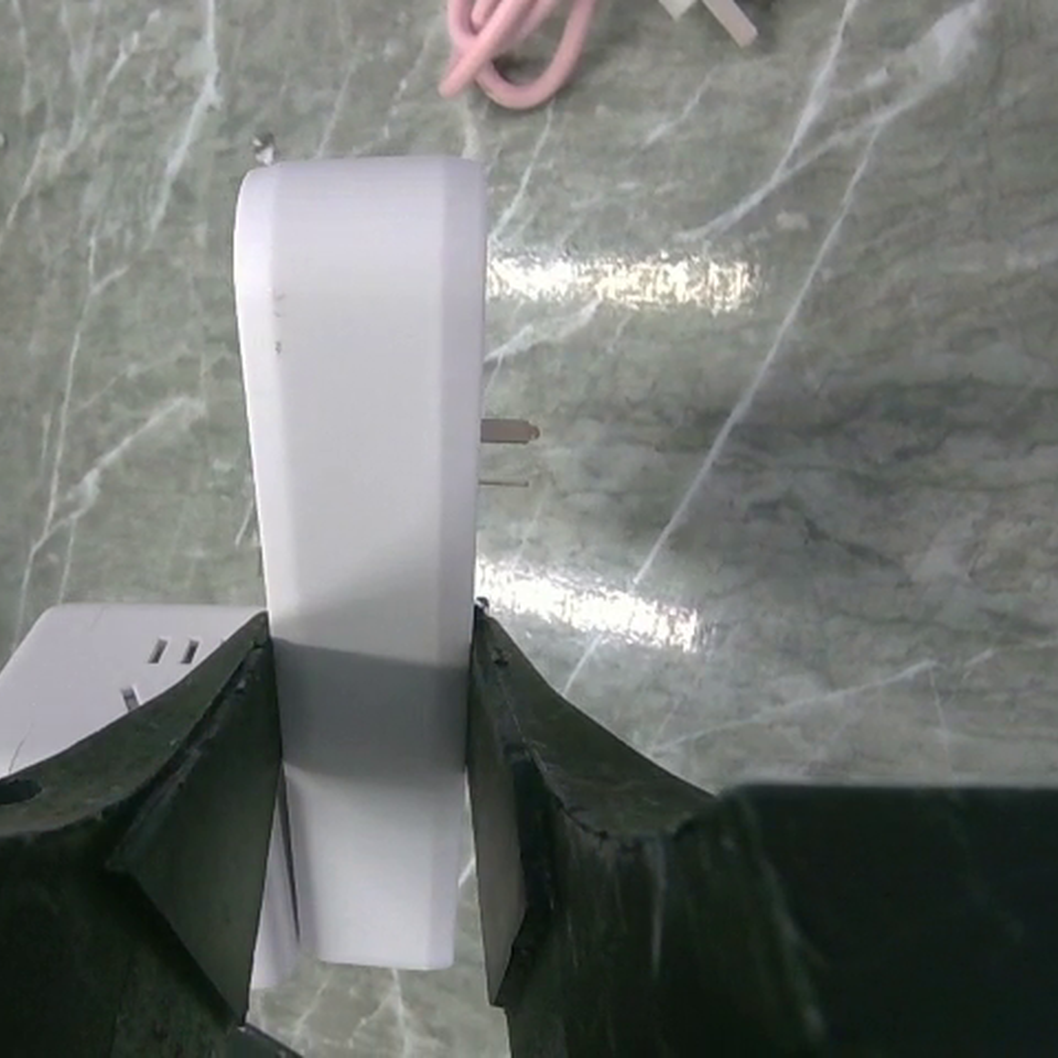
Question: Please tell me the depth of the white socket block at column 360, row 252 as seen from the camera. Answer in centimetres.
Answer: 10.0 cm

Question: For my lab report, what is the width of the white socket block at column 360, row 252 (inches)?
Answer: 1.1 in

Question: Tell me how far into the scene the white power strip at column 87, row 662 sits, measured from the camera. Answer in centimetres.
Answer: 16.3 cm

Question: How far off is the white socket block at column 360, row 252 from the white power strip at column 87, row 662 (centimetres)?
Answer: 10.1 cm

